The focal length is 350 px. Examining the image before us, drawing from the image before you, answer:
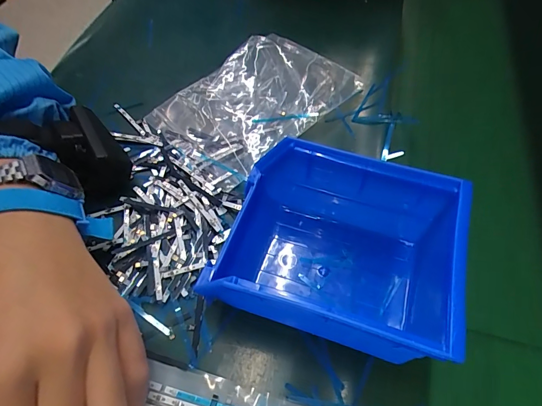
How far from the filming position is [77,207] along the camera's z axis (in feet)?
0.758

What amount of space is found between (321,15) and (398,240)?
45.8 cm

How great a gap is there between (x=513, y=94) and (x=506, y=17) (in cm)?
28.8

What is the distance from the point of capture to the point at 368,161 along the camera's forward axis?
0.730 ft

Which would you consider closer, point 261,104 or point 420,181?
point 420,181

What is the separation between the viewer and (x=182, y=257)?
0.841 feet

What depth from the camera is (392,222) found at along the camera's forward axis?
0.830 ft

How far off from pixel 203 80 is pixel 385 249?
9.53 inches

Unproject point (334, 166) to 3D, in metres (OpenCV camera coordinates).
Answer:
(0.042, -0.024, 0.230)

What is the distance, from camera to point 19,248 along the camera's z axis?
18.6 centimetres

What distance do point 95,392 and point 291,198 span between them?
170mm

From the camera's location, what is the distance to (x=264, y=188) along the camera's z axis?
0.269 meters

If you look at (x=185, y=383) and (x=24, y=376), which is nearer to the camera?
(x=24, y=376)

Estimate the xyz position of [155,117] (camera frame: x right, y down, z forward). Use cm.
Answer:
(-11.1, -8.2, 33.9)

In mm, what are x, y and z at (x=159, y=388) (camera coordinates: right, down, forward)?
(-68, 112, 213)

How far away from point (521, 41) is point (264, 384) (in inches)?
41.22

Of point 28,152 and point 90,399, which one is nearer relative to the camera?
point 90,399

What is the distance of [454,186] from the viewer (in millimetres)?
211

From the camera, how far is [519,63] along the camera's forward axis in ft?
3.037

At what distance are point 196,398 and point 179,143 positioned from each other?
0.683 feet

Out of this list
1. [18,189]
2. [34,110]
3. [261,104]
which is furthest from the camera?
[261,104]

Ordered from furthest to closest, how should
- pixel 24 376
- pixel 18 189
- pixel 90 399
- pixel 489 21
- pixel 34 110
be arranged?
pixel 489 21
pixel 34 110
pixel 18 189
pixel 90 399
pixel 24 376

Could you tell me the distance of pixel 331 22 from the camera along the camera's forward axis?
574mm
